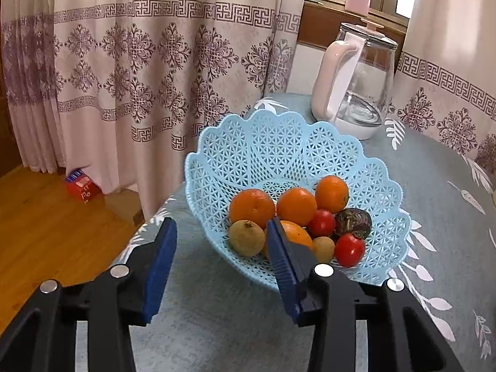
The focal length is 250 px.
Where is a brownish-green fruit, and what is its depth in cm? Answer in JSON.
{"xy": [247, 238], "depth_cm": 17.5}
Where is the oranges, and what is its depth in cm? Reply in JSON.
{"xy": [296, 207], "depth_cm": 20.1}
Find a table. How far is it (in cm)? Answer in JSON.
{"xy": [222, 349], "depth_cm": 13.1}
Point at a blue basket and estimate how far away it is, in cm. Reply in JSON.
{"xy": [258, 144], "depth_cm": 27.8}
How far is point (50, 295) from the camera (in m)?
0.058
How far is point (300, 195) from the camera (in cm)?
20.5
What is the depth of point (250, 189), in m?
0.210
